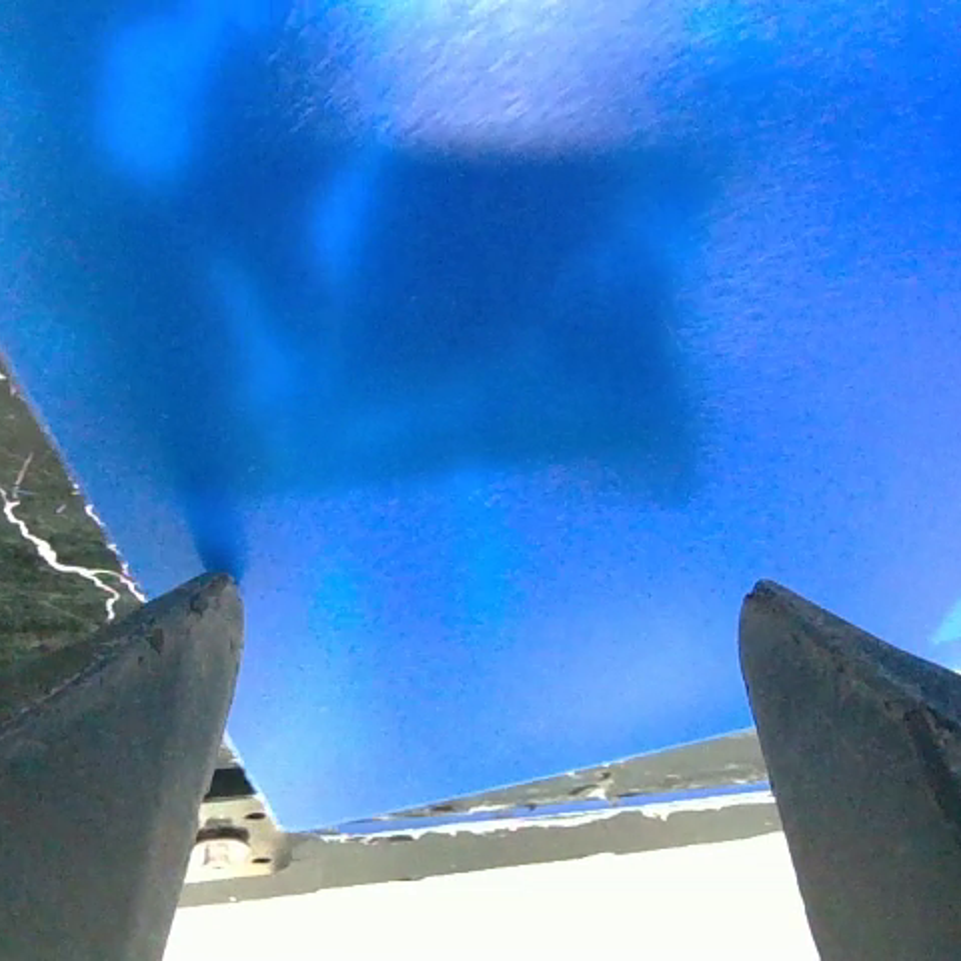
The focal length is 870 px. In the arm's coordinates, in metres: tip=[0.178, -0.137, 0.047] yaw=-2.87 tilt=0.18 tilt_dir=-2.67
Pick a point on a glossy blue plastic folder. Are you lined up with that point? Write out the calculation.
Glossy blue plastic folder: pixel (543, 315)
Going straight down, the gripper lands at: (461, 470)
Offset right in the image ≈ 0.015 m
Offset up in the image ≈ 0.035 m
Image right, in the arm's axes = (cos(yaw), sin(yaw)) = (cos(-2.87), sin(-2.87)) = (-0.963, -0.268)
Image up, in the arm's axes = (-sin(yaw), cos(yaw)) = (0.268, -0.963)
Move = offset right × image right + offset up × image up = 0.015 × (-0.963, -0.268) + 0.035 × (0.268, -0.963) = (-0.005, -0.038) m
Goal = tip + move = (0.178, -0.137) + (-0.005, -0.038) = (0.173, -0.175) m
Distance to move = √((-0.005)² + (-0.038)²) = 0.038 m
Lined up (within 0.02 m)? 0.038 ≥ 0.02, so no
